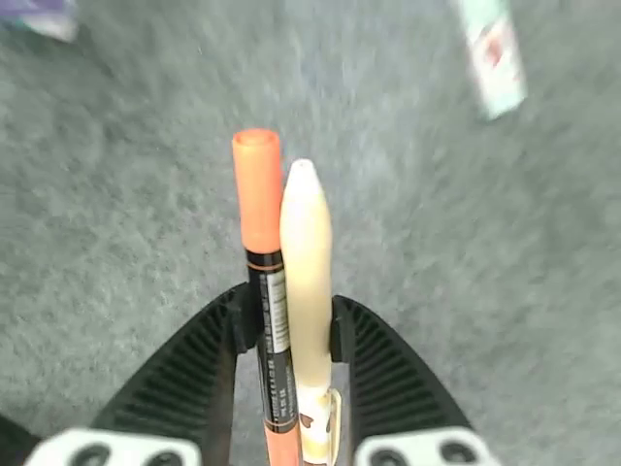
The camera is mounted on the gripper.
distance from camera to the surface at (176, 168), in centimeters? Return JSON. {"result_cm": 22.5}
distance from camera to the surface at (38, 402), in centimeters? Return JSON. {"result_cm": 26.2}
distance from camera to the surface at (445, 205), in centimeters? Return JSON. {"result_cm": 24.0}
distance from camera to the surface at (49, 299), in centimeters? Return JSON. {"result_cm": 24.3}
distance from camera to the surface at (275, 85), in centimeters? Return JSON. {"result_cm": 21.5}
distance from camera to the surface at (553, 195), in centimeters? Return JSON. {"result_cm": 24.1}
